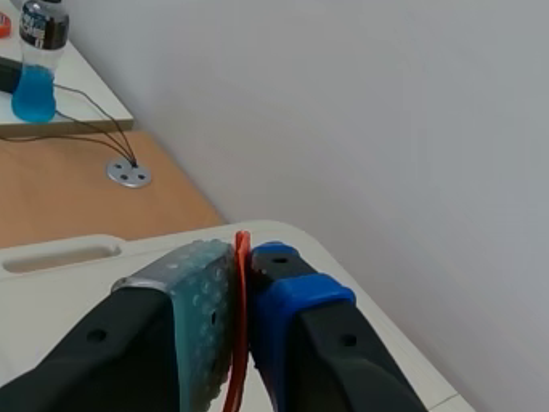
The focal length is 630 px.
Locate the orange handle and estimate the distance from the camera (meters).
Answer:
[239, 355], 0.127 meters

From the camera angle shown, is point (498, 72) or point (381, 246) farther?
point (381, 246)

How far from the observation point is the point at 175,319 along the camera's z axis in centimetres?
10.1

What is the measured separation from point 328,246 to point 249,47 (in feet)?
1.021

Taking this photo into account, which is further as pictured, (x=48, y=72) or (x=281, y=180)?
(x=48, y=72)

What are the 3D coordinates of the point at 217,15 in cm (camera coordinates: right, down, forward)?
(-8.5, -28.6, 97.2)

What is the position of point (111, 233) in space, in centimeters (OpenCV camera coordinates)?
(-23.7, 4.1, 92.7)

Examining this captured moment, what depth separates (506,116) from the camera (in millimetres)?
646

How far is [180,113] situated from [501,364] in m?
0.664

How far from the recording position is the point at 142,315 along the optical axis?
0.308ft

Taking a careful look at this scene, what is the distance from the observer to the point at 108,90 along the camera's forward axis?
1216 mm

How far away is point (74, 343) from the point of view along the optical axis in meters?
0.086

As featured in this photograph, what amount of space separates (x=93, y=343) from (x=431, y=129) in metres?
0.671

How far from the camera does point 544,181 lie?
0.624 meters

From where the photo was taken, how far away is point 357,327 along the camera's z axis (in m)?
0.093

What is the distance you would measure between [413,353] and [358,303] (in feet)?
0.252

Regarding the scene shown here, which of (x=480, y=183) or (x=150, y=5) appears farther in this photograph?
(x=150, y=5)

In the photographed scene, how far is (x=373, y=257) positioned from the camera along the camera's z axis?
81.0cm
